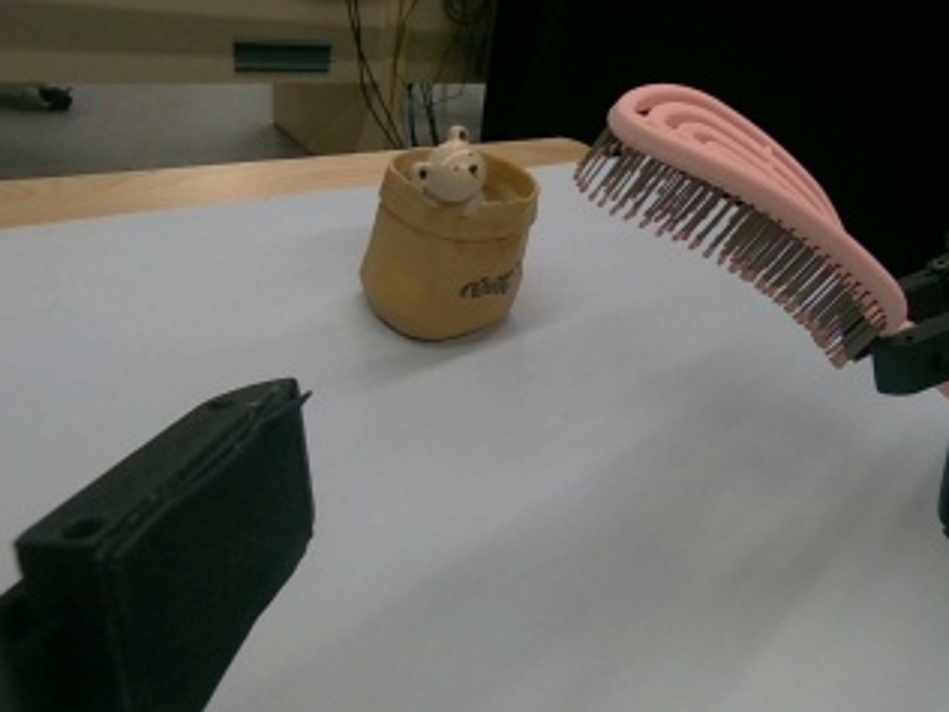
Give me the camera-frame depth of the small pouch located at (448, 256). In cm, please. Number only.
30.9
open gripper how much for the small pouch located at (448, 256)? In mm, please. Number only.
75
